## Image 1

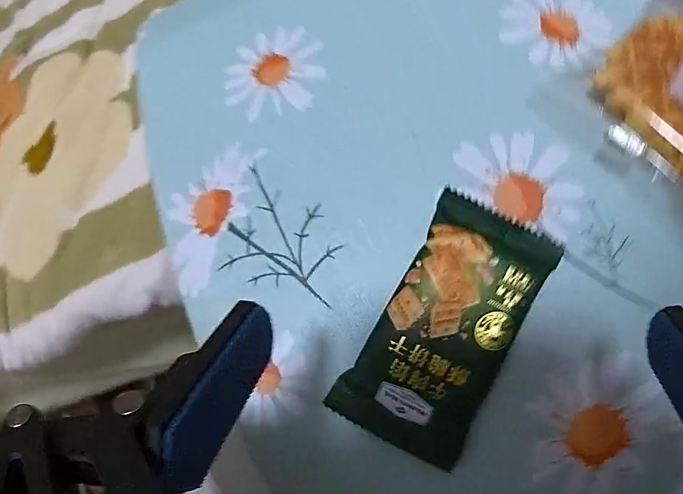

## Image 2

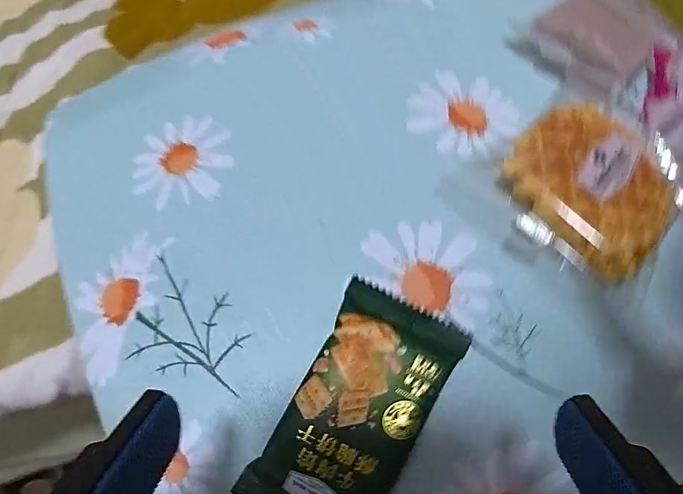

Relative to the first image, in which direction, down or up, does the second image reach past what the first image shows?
Up.
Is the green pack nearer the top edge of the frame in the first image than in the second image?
Yes.
